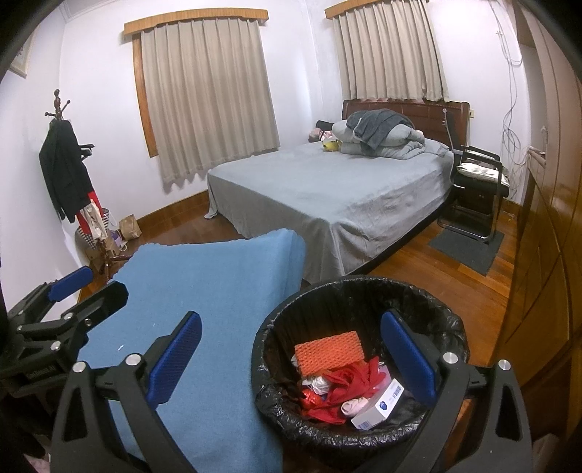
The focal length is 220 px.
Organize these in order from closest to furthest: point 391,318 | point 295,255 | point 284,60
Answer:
1. point 391,318
2. point 295,255
3. point 284,60

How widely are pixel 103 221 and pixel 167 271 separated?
1.597m

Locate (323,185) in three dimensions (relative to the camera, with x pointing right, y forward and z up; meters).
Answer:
(0.166, 1.120, 0.321)

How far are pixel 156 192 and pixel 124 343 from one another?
7.890 ft

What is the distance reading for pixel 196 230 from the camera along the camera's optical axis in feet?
6.640

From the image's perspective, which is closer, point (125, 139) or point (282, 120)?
point (125, 139)

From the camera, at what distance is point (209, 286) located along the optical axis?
0.505 metres

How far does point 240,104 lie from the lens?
2.316 meters

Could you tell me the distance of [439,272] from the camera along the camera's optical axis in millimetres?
1105

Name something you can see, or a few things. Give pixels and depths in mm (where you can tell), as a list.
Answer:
- coat rack (58,110)
- black chair (477,182): 1103 mm
- grey sheet (327,189): 1048 mm
- white box (380,406): 246 mm
- wooden wardrobe (546,218)
- black liner (364,282): 434 mm

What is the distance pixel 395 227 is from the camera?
1149 millimetres

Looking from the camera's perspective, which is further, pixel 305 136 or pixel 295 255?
pixel 305 136

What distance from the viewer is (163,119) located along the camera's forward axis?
6.148 ft

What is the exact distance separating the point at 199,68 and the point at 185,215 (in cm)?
182.9

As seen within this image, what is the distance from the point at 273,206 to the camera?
1168 mm

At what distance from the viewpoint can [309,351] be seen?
1.307 ft

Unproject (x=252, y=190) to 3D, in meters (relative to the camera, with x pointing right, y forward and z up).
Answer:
(-0.242, 1.337, 0.351)

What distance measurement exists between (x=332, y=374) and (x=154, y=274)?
55.7cm
